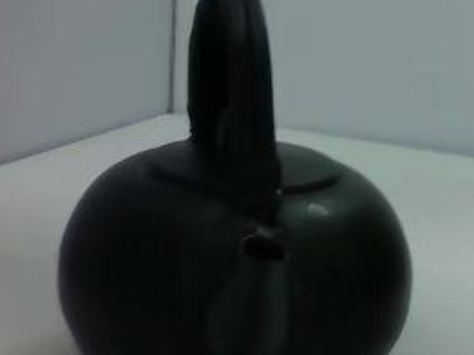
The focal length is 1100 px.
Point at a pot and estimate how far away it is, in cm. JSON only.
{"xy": [236, 287], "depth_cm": 33.8}
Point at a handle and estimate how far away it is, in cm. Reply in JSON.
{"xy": [232, 69], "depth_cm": 36.2}
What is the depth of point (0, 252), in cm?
55.8
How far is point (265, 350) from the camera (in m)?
0.352
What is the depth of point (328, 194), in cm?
38.9
